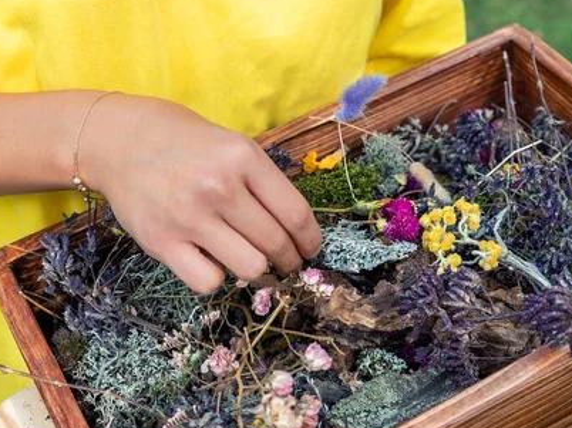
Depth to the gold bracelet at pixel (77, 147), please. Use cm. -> 75.6 cm
